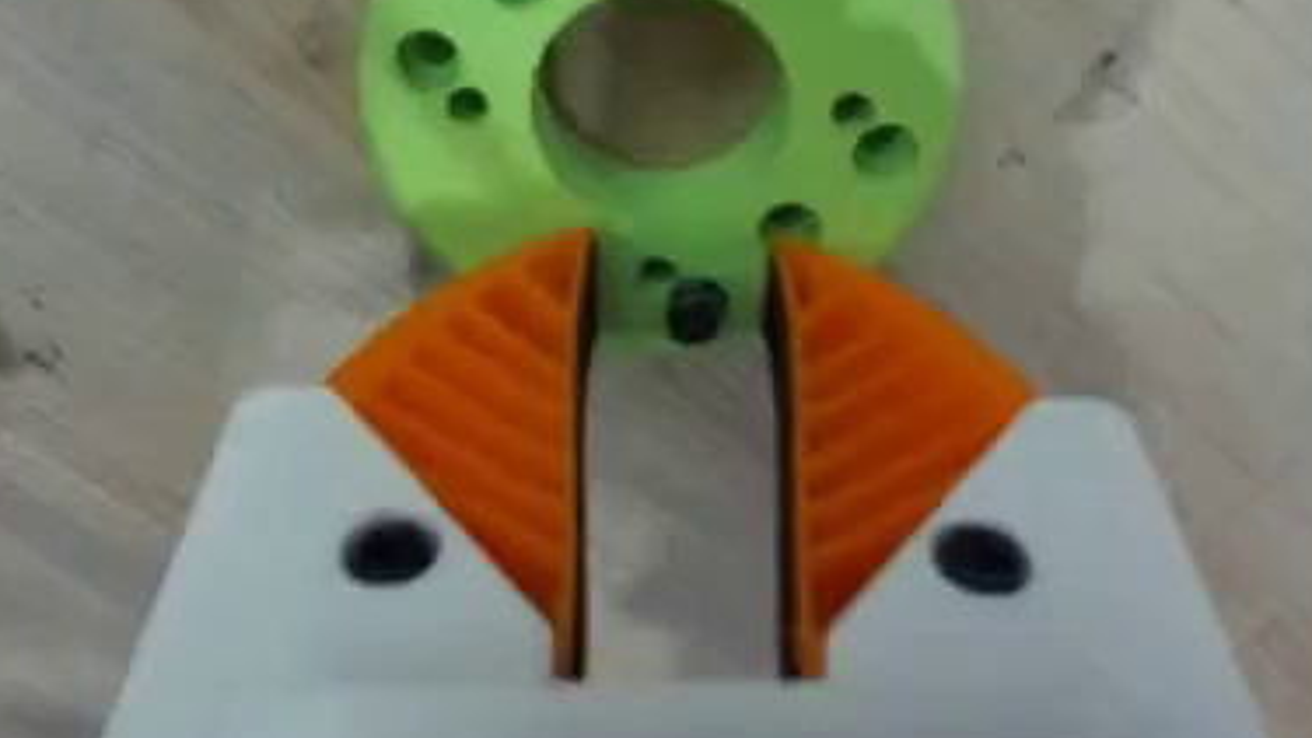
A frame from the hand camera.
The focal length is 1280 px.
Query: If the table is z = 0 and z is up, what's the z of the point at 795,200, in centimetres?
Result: 1.9 cm
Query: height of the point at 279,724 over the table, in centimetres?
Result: 13.4 cm
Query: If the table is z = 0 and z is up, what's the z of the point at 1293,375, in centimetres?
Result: 0.0 cm
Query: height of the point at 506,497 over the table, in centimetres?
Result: 10.7 cm
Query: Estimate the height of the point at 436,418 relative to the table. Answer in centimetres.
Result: 9.6 cm
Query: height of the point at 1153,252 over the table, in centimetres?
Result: 0.0 cm
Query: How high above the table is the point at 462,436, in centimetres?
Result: 9.8 cm
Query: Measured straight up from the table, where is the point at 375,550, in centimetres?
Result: 11.5 cm
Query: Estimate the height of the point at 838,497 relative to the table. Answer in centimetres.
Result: 10.8 cm
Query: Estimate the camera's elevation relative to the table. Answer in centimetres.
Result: 19.1 cm
